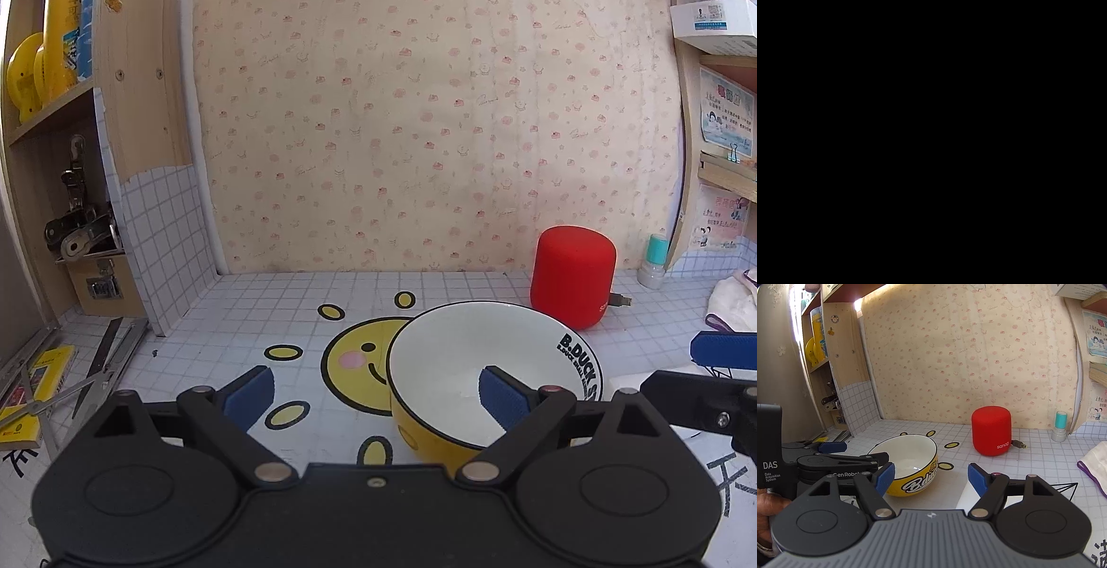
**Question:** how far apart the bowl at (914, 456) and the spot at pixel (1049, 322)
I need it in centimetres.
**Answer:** 39

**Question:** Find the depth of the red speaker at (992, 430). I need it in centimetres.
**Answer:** 27

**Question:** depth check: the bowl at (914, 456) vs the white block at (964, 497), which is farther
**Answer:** bowl

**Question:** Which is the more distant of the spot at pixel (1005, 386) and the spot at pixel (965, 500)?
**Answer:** spot at pixel (1005, 386)

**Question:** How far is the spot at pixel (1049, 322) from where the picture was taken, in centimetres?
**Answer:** 22

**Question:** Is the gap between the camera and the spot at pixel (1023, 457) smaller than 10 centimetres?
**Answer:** no

